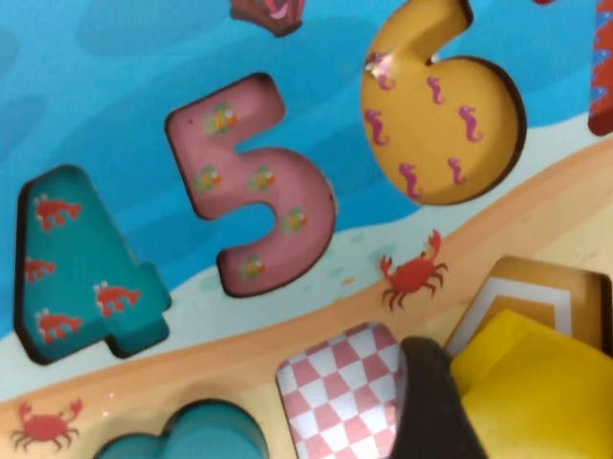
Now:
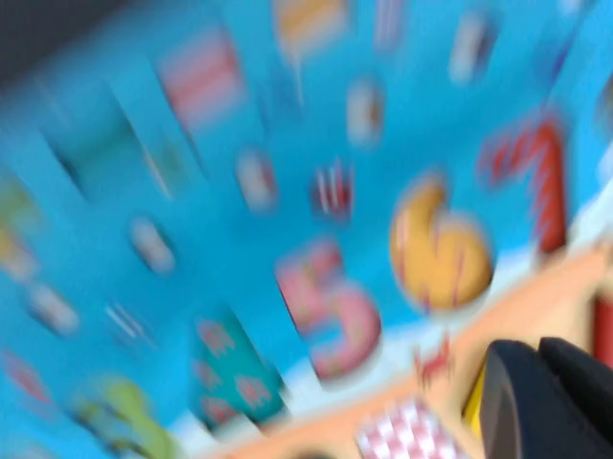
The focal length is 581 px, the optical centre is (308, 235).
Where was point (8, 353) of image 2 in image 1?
out of view
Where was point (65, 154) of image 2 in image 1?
out of view
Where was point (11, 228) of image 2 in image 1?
out of view
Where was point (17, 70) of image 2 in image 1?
out of view
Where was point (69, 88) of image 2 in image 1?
out of view
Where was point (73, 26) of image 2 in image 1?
out of view
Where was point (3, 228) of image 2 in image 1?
out of view
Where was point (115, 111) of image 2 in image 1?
out of view
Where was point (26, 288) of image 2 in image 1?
out of view
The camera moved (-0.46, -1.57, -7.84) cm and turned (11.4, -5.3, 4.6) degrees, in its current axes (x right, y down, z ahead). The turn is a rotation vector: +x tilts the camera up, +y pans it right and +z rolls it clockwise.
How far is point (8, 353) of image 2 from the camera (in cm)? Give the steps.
Match in image 1: out of view, so can't triangulate
Depth by eye ≈ 19.5 cm
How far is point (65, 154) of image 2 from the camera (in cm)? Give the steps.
Match in image 1: out of view, so can't triangulate
Depth by eye ≈ 19.6 cm
